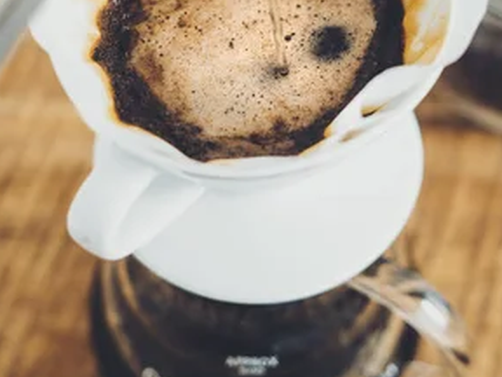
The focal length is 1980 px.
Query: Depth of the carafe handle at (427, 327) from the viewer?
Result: About 618 mm from the camera.
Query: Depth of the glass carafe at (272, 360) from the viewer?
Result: About 640 mm from the camera.
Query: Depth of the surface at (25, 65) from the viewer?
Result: About 765 mm from the camera.
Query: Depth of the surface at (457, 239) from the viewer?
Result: About 709 mm from the camera.
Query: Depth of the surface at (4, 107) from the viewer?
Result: About 753 mm from the camera.
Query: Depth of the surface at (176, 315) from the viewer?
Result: About 649 mm from the camera.
